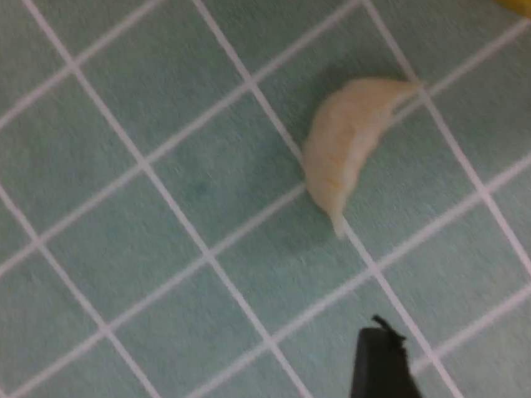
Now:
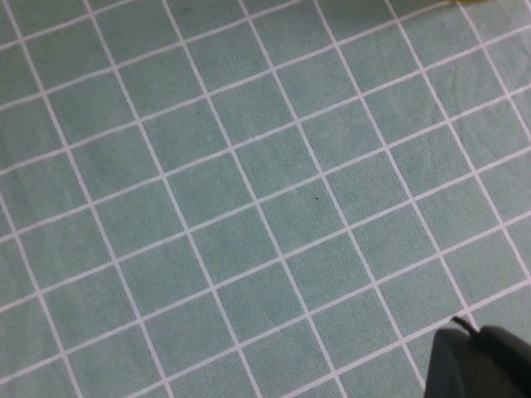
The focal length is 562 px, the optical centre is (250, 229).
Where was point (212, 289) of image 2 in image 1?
out of view
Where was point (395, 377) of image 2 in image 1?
out of view
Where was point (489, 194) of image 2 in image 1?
out of view
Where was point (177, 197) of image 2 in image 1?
out of view
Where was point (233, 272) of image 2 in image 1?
out of view
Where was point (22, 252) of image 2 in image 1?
out of view
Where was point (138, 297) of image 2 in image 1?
out of view
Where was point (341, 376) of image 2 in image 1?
out of view
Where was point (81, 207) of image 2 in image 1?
out of view
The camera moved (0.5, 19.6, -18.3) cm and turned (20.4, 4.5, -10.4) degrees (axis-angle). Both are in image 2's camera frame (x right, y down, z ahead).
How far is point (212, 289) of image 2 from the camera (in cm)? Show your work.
In image 1: out of view, so can't triangulate
Estimated depth ≈ 35.2 cm
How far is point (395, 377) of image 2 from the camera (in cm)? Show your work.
In image 1: out of view, so can't triangulate
Estimated depth ≈ 35.3 cm
